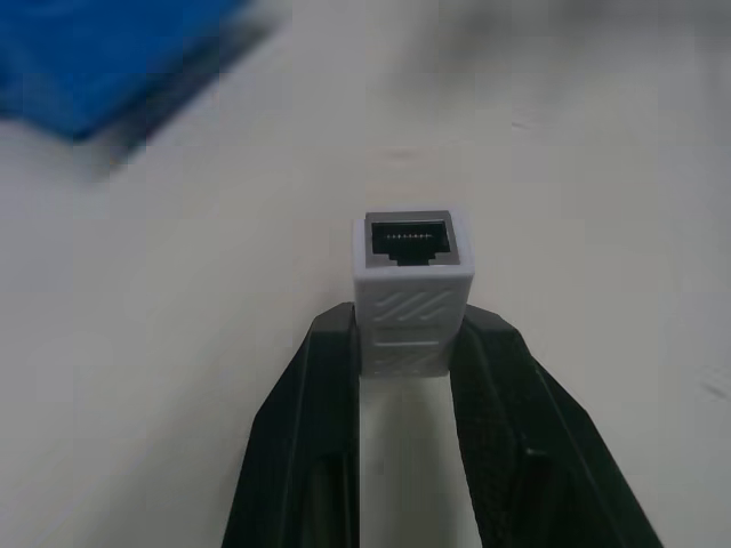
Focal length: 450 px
Estimate how far from the lens the white coupler located at x=411, y=285 is. (Unit: cm) Leave out the unit.

7.8

Estimate how far from the lens the spot at x=407, y=227 is. (Unit: cm) Leave out the unit.

8.2

Estimate how far from the lens the spot at x=386, y=257 is. (Unit: cm) Leave out the unit.

7.9

Estimate how far from the lens the spot at x=331, y=378 is. (Unit: cm) Leave out the unit.

7.0

Estimate how far from the lens the spot at x=441, y=301 is. (Unit: cm) Leave out the unit.

8.1

Estimate how far from the lens the spot at x=460, y=371 is. (Unit: cm) Leave out the unit.

8.5

